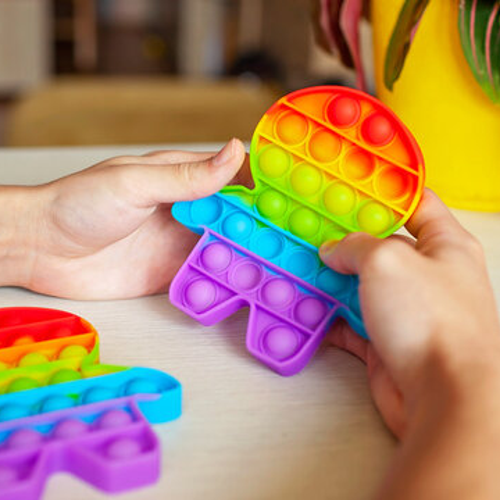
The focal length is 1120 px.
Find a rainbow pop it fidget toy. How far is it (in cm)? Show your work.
Pixel: (295, 217)
Edges: (214, 322), (375, 100)
Apparent size = √((375 - 214)² + (322 - 100)²) = 274 px
Physical size ≈ 14.5 cm
Distance from the camera = focal length × physical size / apparent size = 1120 × 14.5 / 274 = 59.3 cm
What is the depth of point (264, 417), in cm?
51.4
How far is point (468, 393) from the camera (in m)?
0.468
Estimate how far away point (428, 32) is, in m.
0.732
